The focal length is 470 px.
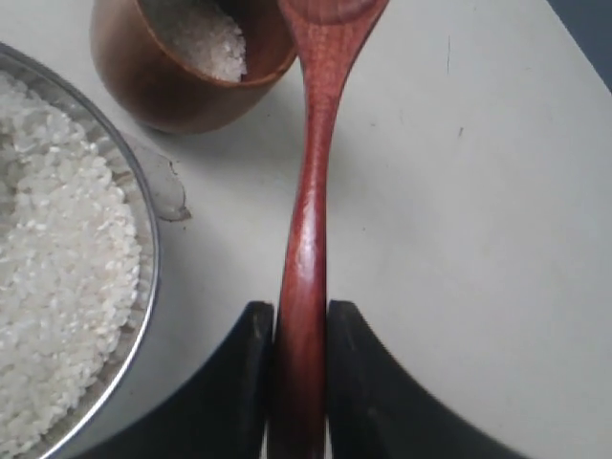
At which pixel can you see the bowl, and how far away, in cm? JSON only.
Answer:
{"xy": [142, 287], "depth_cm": 16.4}

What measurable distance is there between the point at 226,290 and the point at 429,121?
18.7 centimetres

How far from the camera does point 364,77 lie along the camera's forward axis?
0.997 ft

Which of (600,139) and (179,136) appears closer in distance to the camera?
(179,136)

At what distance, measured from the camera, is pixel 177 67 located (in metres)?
0.159

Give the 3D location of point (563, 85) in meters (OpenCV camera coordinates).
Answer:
(0.232, -0.111, 0.426)

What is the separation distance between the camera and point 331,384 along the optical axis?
10.1cm

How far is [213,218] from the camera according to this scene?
24.1 cm

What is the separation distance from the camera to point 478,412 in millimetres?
331

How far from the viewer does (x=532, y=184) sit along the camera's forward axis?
38.8cm

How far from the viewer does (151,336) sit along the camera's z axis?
0.220 meters

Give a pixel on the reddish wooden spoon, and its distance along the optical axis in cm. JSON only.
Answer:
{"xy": [311, 190], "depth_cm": 11.4}

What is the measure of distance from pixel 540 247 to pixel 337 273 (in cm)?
20.4

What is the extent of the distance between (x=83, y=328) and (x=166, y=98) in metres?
0.086

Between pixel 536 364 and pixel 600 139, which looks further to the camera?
pixel 600 139

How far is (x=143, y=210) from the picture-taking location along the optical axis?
16.5 cm

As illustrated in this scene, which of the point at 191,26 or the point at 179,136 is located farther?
the point at 179,136

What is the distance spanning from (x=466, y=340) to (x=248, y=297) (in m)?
0.171

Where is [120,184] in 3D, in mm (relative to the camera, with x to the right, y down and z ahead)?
(-66, -9, 168)

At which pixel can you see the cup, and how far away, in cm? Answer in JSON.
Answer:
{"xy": [163, 91], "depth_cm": 17.4}
